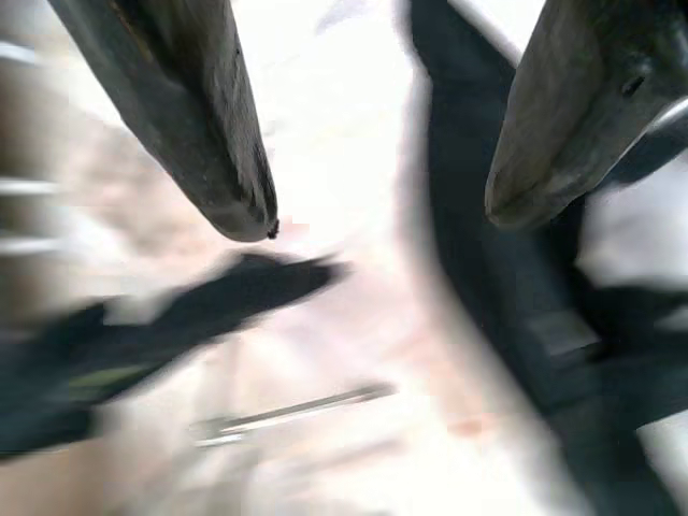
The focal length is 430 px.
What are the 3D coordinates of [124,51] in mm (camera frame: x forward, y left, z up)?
(87, 45, 43)

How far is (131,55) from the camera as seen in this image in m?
0.087

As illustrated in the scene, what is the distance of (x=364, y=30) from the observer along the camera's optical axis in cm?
89.3

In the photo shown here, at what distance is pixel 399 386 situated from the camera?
39.40 inches

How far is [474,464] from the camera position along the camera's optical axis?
0.976m

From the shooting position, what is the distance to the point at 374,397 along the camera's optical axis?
1027 millimetres

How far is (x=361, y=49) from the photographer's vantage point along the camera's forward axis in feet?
2.958

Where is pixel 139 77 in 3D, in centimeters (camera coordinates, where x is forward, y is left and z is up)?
(9.2, 4.4, 4.0)

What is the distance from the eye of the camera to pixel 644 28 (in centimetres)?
9.2

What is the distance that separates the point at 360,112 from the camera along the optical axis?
0.915m

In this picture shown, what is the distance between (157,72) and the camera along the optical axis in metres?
0.092
